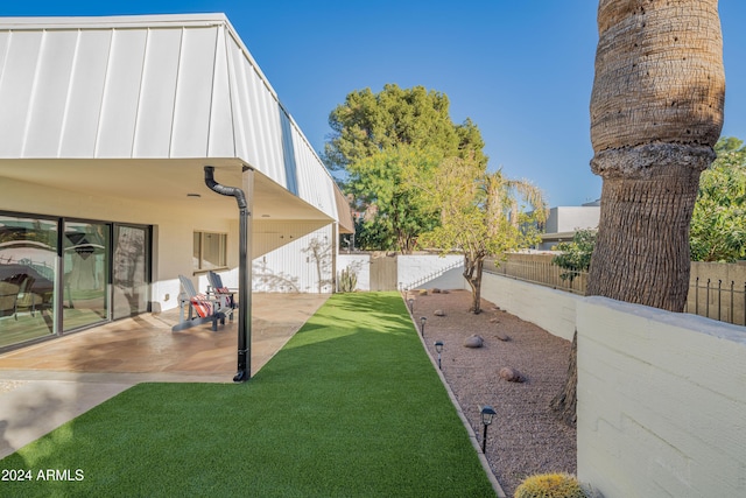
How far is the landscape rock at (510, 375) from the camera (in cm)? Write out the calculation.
Endpoints: (499, 371), (524, 379)
Actual size ≈ 33.1 cm
Size in the image = sqrt((524 - 499)^2 + (379 - 371)^2) = 26 px
Focal length ≈ 370 px
Distance = focal length * actual size / size in the image = 370 * 33.1 / 26 = 471.0 cm
